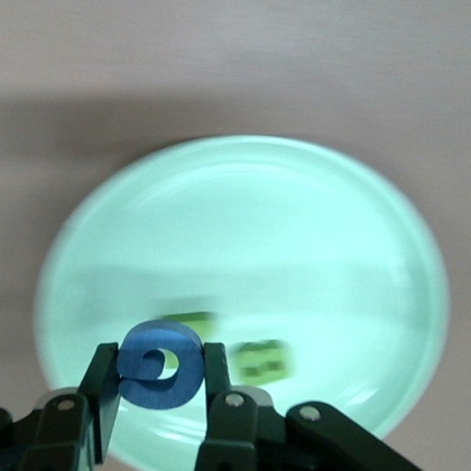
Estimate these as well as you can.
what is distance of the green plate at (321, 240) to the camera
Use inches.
8.8 in.

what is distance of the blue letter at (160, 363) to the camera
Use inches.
5.8 in.

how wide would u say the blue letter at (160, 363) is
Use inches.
1.2 in.

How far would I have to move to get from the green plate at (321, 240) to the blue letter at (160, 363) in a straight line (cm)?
11.5 cm.

